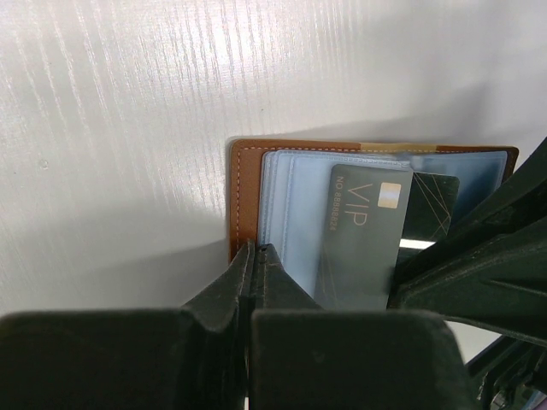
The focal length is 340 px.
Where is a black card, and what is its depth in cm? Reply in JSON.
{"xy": [434, 210], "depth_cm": 14.8}
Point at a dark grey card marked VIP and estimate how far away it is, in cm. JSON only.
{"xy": [359, 239], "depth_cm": 15.0}
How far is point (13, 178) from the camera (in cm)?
10.3
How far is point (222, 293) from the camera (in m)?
0.088
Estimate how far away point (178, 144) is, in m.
0.125
